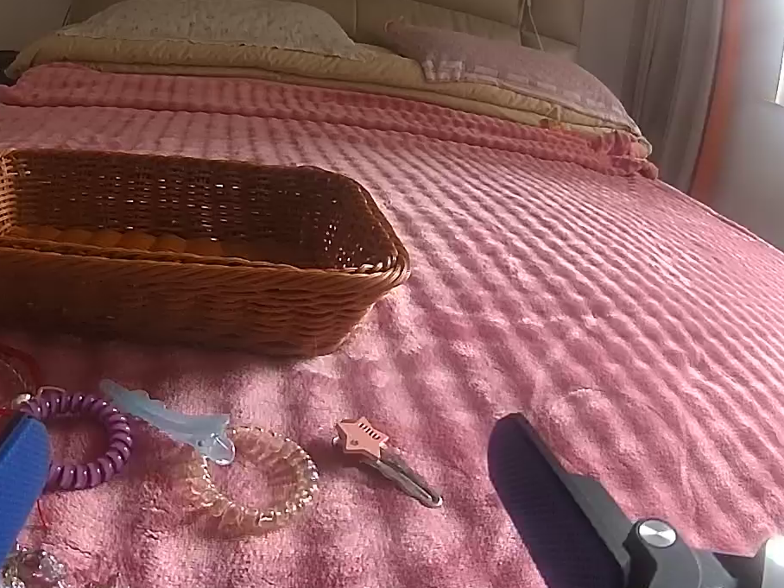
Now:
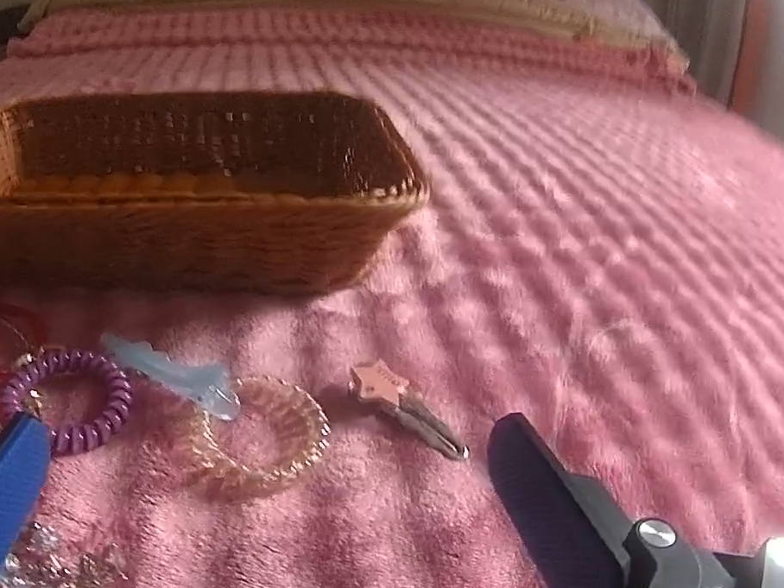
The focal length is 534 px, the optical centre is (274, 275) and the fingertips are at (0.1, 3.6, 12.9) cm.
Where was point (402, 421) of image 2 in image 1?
[383, 472]
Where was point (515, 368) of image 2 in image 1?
[483, 429]
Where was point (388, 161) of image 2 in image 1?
[371, 238]
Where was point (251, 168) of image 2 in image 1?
[237, 236]
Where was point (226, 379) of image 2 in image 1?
[224, 427]
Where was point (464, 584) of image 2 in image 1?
out of view
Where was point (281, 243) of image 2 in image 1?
[274, 307]
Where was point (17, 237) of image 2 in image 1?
[22, 281]
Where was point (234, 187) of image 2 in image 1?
[225, 253]
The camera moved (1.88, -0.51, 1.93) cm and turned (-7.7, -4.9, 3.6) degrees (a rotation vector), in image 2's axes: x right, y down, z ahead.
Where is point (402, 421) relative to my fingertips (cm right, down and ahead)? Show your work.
Match in image 1: (383, 472)
Lens distortion: small
Corrected for the turn = (383, 472) rotated by (7.7, 4.9, -3.6) degrees = (436, 389)
Shift in x = 436 - 402 = 34 px
Pixels from centre = 436 - 274 = 162 px
Depth = (focal length * move right - pixels from centre * move ahead) / shift = (534 * 1.88 - 162 * 1.93) / 34 = (1003.92 - 312.66) / 34 = 691.26 / 34 = 20.3 cm
Right of the camera ~ 5.1 cm
Down from the camera ~ 5.8 cm
From the fingertips = (right, down, depth) - fingertips = (5.1, 5.8, 20.3) - (0.1, 3.6, 12.9) = (5.0, 2.2, 7.4) cm
Would the fingertips close on that exact spot? no
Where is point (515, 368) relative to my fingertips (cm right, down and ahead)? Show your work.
Match in image 1: (483, 429)
Lens distortion: too large to triangulate
Depth by eye ~ 22.2 cm
Right of the camera ~ 10.9 cm
Down from the camera ~ 4.2 cm
From the fingertips = (right, down, depth) - fingertips = (10.9, 4.2, 22.2) - (0.1, 3.6, 12.9) = (10.8, 0.6, 9.3) cm
Would the fingertips close on that exact spot? no
